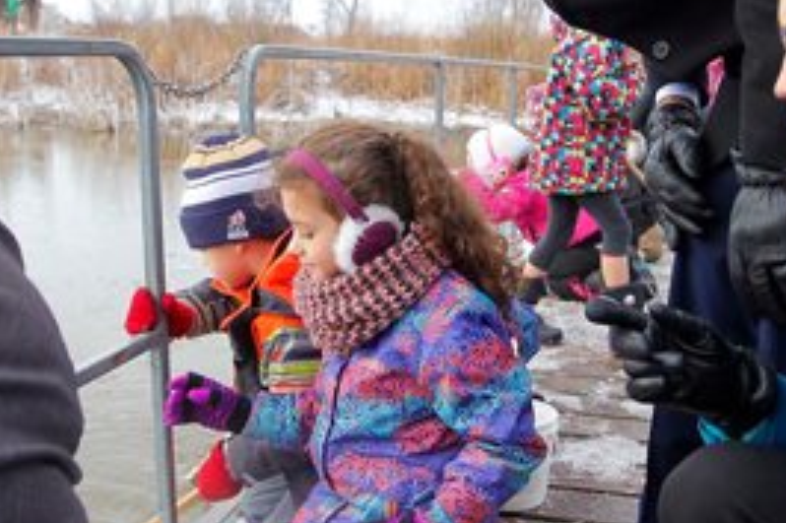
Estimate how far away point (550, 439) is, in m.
2.447
